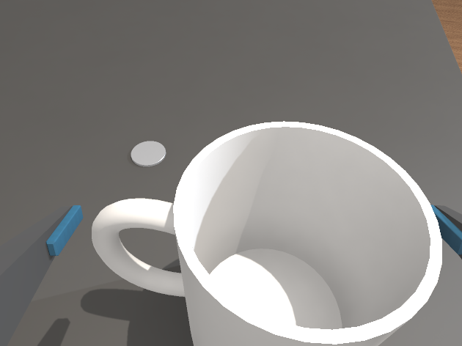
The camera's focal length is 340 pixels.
To center the mug located at 287,240 on the tool axis, the gripper moves 2.5 centimetres to the right and 5.2 centimetres down.
To center the point at 64,314 on the tool axis, the gripper moves 8.7 centimetres to the left and 7.8 centimetres down.
The coin located at 148,153 is positioned to the gripper's left.
Distance from the claw tips to the point at 83,182 is estimated at 15.4 centimetres.
The fingertips would draw even with the mug located at 287,240 after a forward move of 5.4 centimetres.
